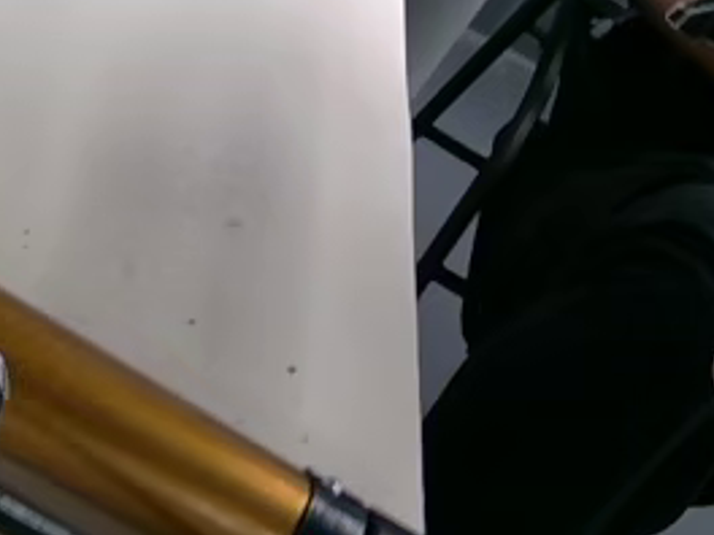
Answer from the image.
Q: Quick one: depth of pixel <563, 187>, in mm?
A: 837 millimeters
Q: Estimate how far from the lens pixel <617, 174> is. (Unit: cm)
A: 82.6 centimeters
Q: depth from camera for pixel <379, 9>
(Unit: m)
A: 0.473 meters
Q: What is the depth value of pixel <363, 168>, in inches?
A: 14.7 inches
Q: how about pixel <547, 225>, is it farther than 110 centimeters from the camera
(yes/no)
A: no
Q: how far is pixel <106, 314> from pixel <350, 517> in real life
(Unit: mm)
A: 82 millimeters
